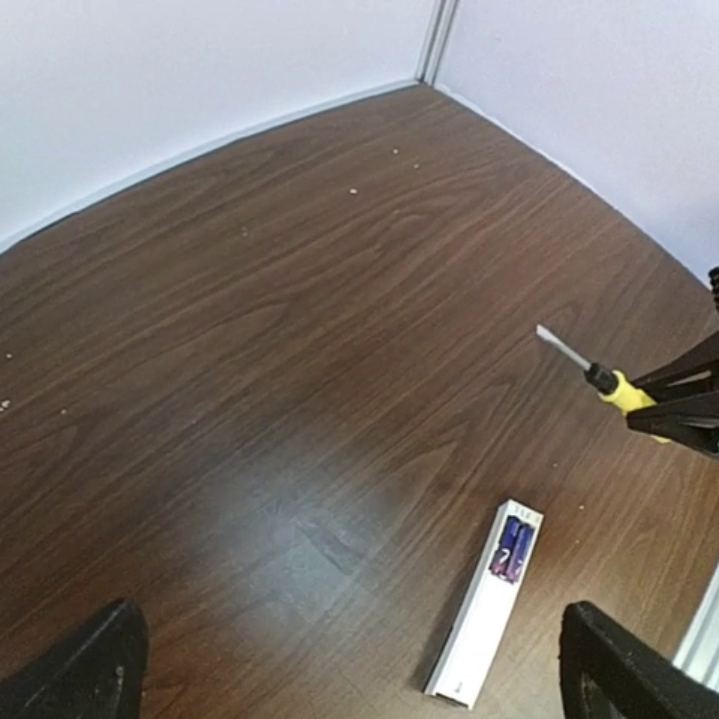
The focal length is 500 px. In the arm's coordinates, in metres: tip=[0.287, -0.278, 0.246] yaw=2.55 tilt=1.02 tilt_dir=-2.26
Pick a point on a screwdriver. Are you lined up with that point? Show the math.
Screwdriver: pixel (619, 393)
Spot straight below the gripper: (295, 660)
Gap right in the picture ≈ 0.170 m
Gap up in the picture ≈ 0.131 m
Picture right, in the arm's axes = (cos(yaw), sin(yaw)) = (cos(2.55), sin(2.55)) = (-0.830, 0.558)
Picture up, in the arm's axes = (-sin(yaw), cos(yaw)) = (-0.558, -0.830)
Move = gap right * picture right + gap up * picture up = 0.170 * (-0.830, 0.558) + 0.131 * (-0.558, -0.830) = (-0.214, -0.014) m
Goal = tip + move = (0.287, -0.278) + (-0.214, -0.014) = (0.073, -0.292) m
Length of the move = sqrt((-0.214)^2 + (-0.014)^2) = 0.214 m
Lined up (within 0.02 m)? 0.214 >= 0.02, so no
